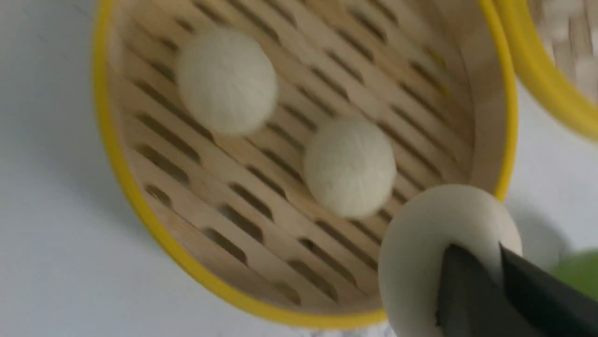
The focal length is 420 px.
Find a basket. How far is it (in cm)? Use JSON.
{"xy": [397, 61], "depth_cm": 27.4}
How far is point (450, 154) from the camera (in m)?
0.270
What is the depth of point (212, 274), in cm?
21.1
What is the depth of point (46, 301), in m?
0.255
